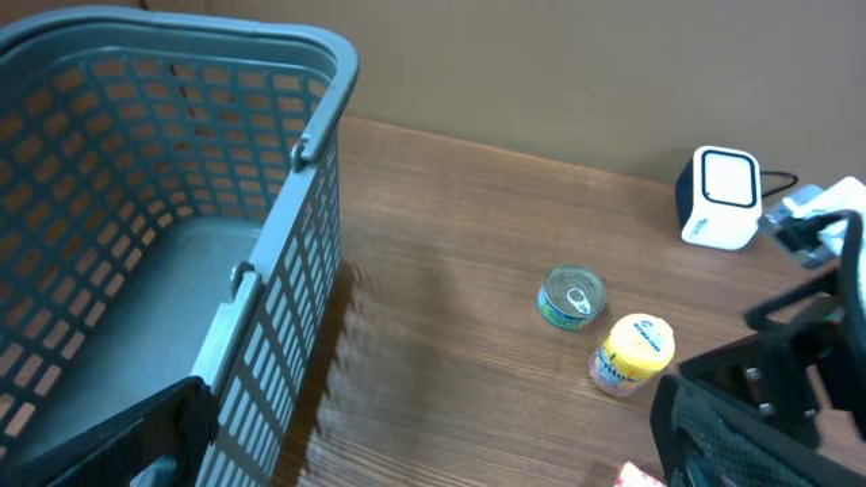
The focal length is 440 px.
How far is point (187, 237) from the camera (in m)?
0.548
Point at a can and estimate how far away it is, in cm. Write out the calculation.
Pixel: (573, 296)
Edges: (543, 283), (599, 311)
Size in the image = √((599 − 543)² + (311 − 283)²) = 63 px
True size ≈ 7.0 cm
Depth = focal length × true size / size in the image = 440 × 7.0 / 63 = 48.9 cm
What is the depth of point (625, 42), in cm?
57.2
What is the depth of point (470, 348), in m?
0.505
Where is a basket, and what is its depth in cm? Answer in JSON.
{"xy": [172, 110], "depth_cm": 45.2}
